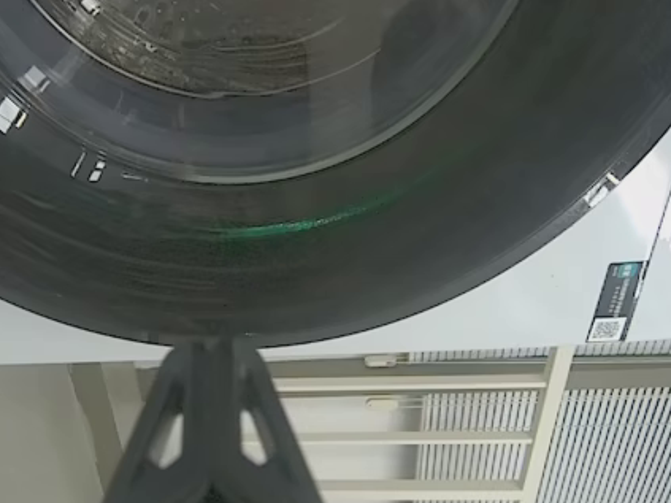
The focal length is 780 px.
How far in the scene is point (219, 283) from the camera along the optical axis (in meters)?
0.452

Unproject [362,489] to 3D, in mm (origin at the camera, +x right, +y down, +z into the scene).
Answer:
(61, 528, 1716)

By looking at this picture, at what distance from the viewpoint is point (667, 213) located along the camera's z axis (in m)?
0.437

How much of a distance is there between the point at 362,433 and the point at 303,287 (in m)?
1.262

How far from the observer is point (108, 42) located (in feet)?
1.390

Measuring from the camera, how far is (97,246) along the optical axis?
444 mm

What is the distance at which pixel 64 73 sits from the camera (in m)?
0.421

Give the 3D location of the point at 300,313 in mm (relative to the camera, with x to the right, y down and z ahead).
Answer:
(-20, 36, 448)

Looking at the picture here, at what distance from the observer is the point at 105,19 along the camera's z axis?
0.418m

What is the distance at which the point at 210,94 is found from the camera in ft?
1.461

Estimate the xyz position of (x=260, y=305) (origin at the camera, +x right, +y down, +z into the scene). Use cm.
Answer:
(-4.3, 3.1, 44.7)

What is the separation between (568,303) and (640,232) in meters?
0.055

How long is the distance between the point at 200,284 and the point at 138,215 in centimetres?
5.6

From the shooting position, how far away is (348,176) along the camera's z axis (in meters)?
0.452

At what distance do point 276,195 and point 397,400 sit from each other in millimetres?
1245

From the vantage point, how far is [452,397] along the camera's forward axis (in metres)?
1.635
